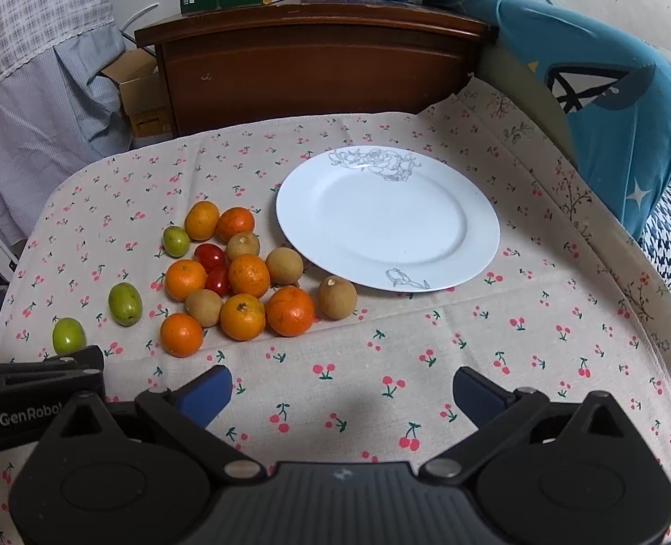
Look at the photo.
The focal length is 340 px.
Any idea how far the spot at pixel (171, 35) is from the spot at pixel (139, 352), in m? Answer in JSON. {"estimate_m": 0.403}
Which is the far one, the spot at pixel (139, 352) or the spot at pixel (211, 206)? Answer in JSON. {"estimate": "spot at pixel (211, 206)"}
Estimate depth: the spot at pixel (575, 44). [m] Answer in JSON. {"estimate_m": 0.217}
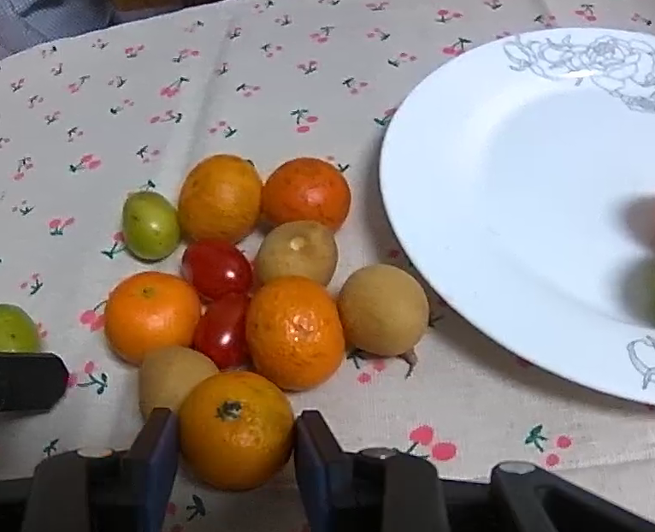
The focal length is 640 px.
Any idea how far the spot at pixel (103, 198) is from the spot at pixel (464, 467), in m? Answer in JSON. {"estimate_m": 0.200}
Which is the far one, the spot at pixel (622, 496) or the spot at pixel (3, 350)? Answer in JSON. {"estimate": "spot at pixel (3, 350)"}
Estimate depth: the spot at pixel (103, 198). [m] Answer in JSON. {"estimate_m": 0.280}
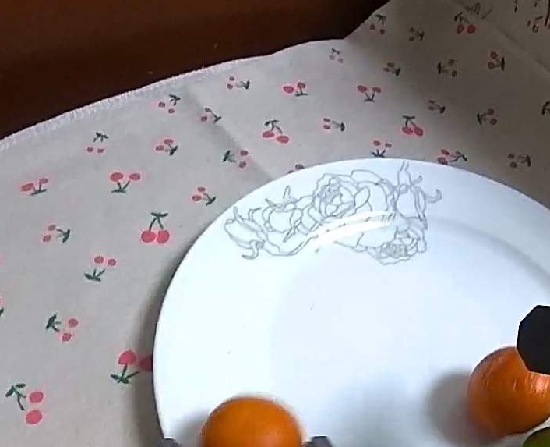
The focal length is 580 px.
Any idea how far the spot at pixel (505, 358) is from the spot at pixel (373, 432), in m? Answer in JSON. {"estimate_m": 0.052}
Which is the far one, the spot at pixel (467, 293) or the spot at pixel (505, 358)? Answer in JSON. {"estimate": "spot at pixel (467, 293)"}
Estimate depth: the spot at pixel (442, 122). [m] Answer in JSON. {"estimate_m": 0.325}
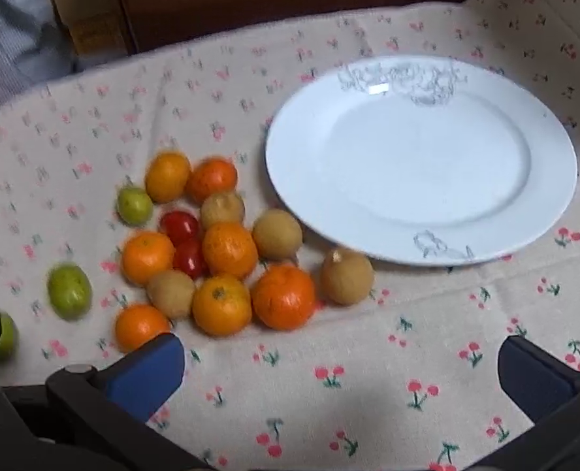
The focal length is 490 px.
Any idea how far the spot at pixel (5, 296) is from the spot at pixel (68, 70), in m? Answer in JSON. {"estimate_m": 0.510}
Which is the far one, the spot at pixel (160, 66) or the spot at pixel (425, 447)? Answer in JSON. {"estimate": "spot at pixel (160, 66)"}
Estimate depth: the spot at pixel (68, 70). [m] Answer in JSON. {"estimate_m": 0.677}
